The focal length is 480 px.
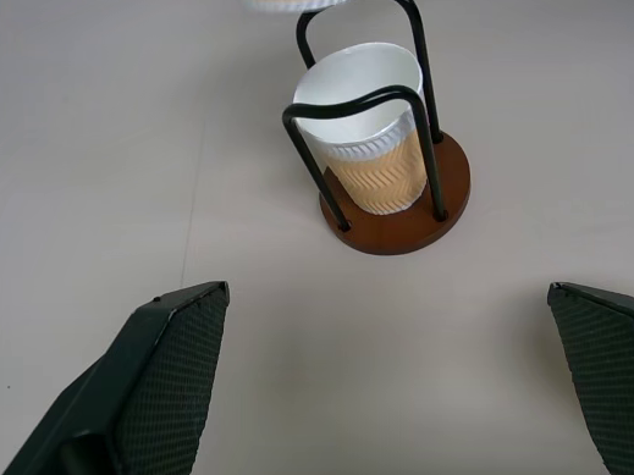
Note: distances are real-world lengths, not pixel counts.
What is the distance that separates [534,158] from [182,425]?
0.979 feet

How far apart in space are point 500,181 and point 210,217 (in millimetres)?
213

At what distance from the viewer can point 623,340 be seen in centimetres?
7.5

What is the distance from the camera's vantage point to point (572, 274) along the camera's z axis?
27.0 centimetres

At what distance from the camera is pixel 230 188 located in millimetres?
382

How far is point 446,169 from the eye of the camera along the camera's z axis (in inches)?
12.46

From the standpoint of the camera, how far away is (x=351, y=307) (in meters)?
0.30

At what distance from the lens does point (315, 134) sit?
0.24 meters

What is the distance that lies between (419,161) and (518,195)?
0.08 m

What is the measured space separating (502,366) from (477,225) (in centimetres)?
9.2

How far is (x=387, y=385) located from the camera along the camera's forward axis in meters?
0.28

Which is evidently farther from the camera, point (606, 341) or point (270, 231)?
point (270, 231)

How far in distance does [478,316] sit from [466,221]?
0.212 ft

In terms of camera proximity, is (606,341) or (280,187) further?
(280,187)

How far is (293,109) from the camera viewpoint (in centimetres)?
22.8

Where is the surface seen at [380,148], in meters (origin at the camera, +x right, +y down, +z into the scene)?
(0.032, -0.045, 0.241)

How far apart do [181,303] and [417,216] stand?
0.24 m

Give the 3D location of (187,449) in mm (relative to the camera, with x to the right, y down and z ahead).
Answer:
(-22, 36, 79)

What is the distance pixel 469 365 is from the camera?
266 mm

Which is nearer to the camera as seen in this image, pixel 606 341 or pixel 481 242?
pixel 606 341

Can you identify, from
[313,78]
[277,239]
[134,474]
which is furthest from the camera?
[277,239]

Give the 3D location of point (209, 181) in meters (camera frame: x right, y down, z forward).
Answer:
(-0.086, -0.045, 0.392)

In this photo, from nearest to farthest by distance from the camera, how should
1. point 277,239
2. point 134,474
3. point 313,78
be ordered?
point 134,474 → point 313,78 → point 277,239
